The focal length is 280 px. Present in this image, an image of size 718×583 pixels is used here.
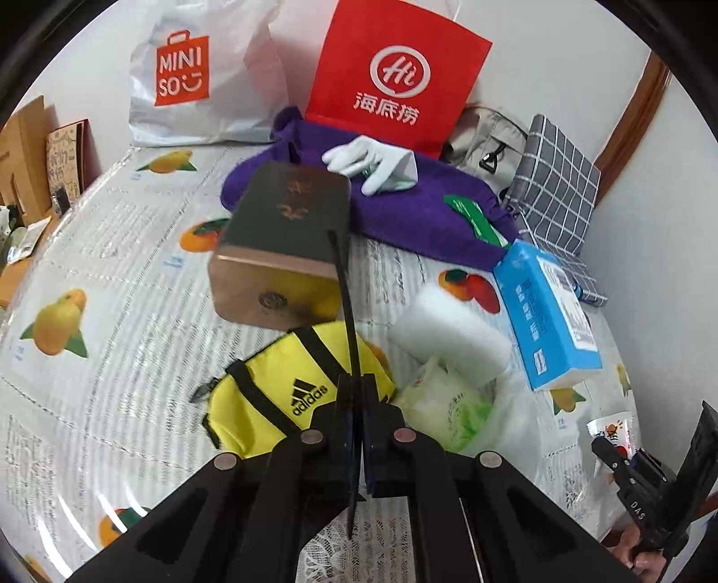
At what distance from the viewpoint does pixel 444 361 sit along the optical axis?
0.181m

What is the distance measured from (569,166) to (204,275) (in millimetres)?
583

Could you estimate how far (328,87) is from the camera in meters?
0.294

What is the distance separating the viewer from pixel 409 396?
0.516 ft

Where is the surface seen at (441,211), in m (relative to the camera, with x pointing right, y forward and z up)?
(0.117, 0.343, 0.136)

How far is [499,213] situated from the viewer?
0.348m

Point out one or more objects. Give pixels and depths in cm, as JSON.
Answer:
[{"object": "yellow fabric pouch", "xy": [273, 395], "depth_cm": 14.2}]

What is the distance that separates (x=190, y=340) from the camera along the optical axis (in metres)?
0.160

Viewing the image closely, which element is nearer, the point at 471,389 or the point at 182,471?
the point at 182,471

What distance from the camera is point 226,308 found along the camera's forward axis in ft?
0.536

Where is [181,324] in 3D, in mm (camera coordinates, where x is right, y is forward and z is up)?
(-118, 163, -9)

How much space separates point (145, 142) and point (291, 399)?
0.420 meters

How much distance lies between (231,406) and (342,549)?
105 millimetres

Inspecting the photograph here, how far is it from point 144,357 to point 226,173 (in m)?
0.231

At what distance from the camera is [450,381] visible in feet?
0.568

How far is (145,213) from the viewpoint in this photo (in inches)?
8.02

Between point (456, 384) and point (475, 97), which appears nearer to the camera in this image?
point (456, 384)

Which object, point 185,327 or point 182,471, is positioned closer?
point 182,471
